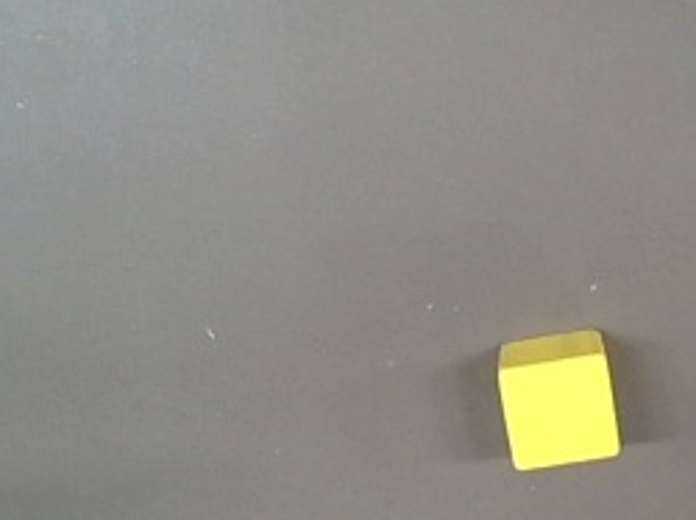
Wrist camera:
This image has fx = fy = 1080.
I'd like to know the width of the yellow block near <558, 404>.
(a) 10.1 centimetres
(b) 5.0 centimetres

b

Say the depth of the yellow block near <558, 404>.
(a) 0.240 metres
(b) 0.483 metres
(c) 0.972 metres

b

